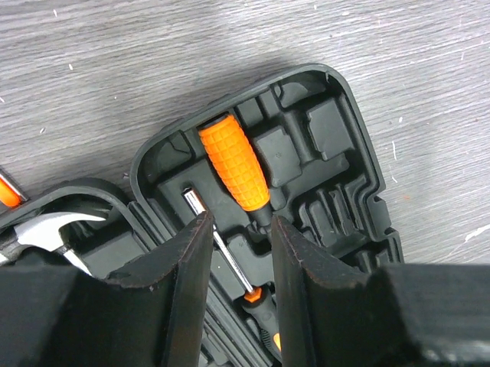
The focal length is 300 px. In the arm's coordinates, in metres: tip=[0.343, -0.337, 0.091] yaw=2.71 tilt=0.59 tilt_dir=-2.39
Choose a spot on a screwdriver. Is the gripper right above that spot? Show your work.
Screwdriver: pixel (257, 303)
Spot straight below the gripper: (222, 185)
Error right in the picture ~ 0.025 m
Error up in the picture ~ -0.097 m
Picture right, in the arm's axes = (cos(yaw), sin(yaw)) = (cos(2.71), sin(2.71)) = (-0.908, 0.418)
Picture up, in the arm's axes = (-sin(yaw), cos(yaw)) = (-0.418, -0.908)
Move = error right * picture right + error up * picture up = 0.025 * (-0.908, 0.418) + (-0.097) * (-0.418, -0.908) = (0.018, 0.099) m
New position = tip + move = (0.343, -0.337) + (0.018, 0.099) = (0.361, -0.238) m
Length of the move = sqrt(0.018**2 + 0.099**2) = 0.101 m
Lined up (within 0.02 m)? 0.101 >= 0.02, so no
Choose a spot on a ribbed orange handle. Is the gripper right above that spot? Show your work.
Ribbed orange handle: pixel (227, 145)
Spot straight below the gripper: (222, 185)
Error right in the picture ~ 0.001 m
Error up in the picture ~ 0.028 m
Picture right, in the arm's axes = (cos(yaw), sin(yaw)) = (cos(2.71), sin(2.71)) = (-0.908, 0.418)
Picture up, in the arm's axes = (-sin(yaw), cos(yaw)) = (-0.418, -0.908)
Move = error right * picture right + error up * picture up = 0.001 * (-0.908, 0.418) + 0.028 * (-0.418, -0.908) = (-0.013, -0.025) m
New position = tip + move = (0.343, -0.337) + (-0.013, -0.025) = (0.330, -0.362) m
Length of the move = sqrt((-0.013)**2 + (-0.025)**2) = 0.028 m
Lined up (within 0.02 m)? 0.028 >= 0.02, so no
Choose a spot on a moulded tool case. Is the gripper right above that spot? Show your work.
Moulded tool case: pixel (298, 116)
Spot straight below the gripper: (222, 185)
Error right in the picture ~ 0.052 m
Error up in the picture ~ 0.043 m
Picture right, in the arm's axes = (cos(yaw), sin(yaw)) = (cos(2.71), sin(2.71)) = (-0.908, 0.418)
Picture up, in the arm's axes = (-sin(yaw), cos(yaw)) = (-0.418, -0.908)
Move = error right * picture right + error up * picture up = 0.052 * (-0.908, 0.418) + 0.043 * (-0.418, -0.908) = (-0.065, -0.017) m
New position = tip + move = (0.343, -0.337) + (-0.065, -0.017) = (0.278, -0.354) m
Length of the move = sqrt((-0.065)**2 + (-0.017)**2) = 0.067 m
Lined up (within 0.02 m)? 0.067 >= 0.02, so no
